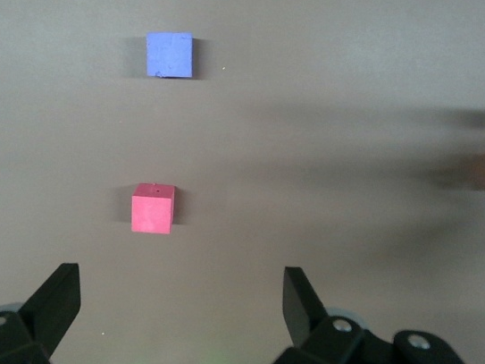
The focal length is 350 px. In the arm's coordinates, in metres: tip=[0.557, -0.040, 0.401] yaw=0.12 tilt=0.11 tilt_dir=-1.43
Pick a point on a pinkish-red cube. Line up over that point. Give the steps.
Pinkish-red cube: at (153, 210)
Where the gripper would land: (196, 144)
Offset right in the image ≈ -0.067 m
Offset up in the image ≈ -0.092 m
Image right, in the arm's axes = (cos(yaw), sin(yaw)) = (cos(0.12), sin(0.12)) = (0.993, 0.120)
Image up, in the arm's axes = (-sin(yaw), cos(yaw)) = (-0.120, 0.993)
Move = offset right × image right + offset up × image up = -0.067 × (0.993, 0.120) + (-0.092) × (-0.120, 0.993) = (-0.055, -0.099) m
New position = tip + move = (0.557, -0.040) + (-0.055, -0.099) = (0.502, -0.139) m
Length of the move = √((-0.055)² + (-0.099)²) = 0.113 m
Already lined up (within 0.02 m)? 0.113 ≥ 0.02, so no
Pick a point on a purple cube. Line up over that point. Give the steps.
Purple cube: at (170, 54)
Where the gripper would land: (196, 144)
Offset right in the image ≈ -0.033 m
Offset up in the image ≈ 0.138 m
Image right, in the arm's axes = (cos(yaw), sin(yaw)) = (cos(0.12), sin(0.12)) = (0.993, 0.120)
Image up, in the arm's axes = (-sin(yaw), cos(yaw)) = (-0.120, 0.993)
Move = offset right × image right + offset up × image up = -0.033 × (0.993, 0.120) + 0.138 × (-0.120, 0.993) = (-0.049, 0.133) m
New position = tip + move = (0.557, -0.040) + (-0.049, 0.133) = (0.508, 0.093) m
Length of the move = √((-0.049)² + 0.133²) = 0.142 m
Already lined up (within 0.02 m)? 0.142 ≥ 0.02, so no
